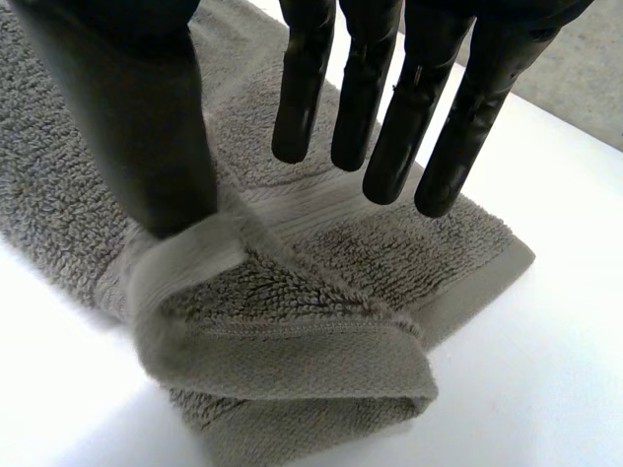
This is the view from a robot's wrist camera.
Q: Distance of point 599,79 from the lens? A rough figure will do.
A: approx. 45 centimeters
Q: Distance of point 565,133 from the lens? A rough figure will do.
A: approx. 46 centimeters
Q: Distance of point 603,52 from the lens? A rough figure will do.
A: approx. 44 centimeters
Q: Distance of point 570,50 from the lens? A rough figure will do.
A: approx. 46 centimeters
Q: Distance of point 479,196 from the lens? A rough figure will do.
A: approx. 32 centimeters
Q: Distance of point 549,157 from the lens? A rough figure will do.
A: approx. 40 centimeters
